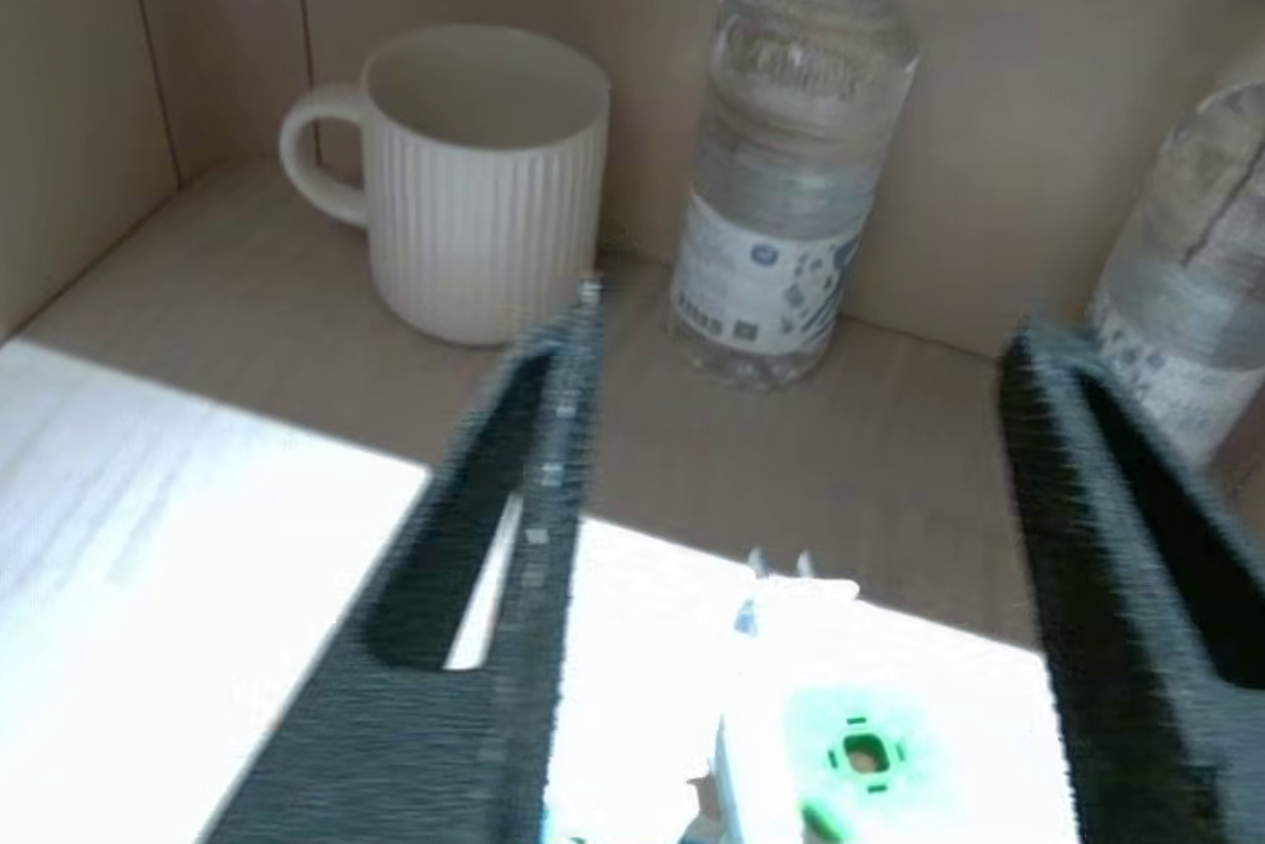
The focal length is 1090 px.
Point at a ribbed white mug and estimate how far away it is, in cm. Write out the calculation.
Location: (472, 176)
Edges: (368, 246), (608, 82)
Size in pixels = sqrt((608 - 368)^2 + (246 - 82)^2) = 291 px
Actual size: about 11.1 cm
Distance from the camera = focal length * actual size / size in pixels = 1090 * 11.1 / 291 = 41.6 cm
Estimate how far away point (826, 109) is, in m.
0.360
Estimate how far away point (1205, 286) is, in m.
0.328
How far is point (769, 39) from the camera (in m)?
0.352
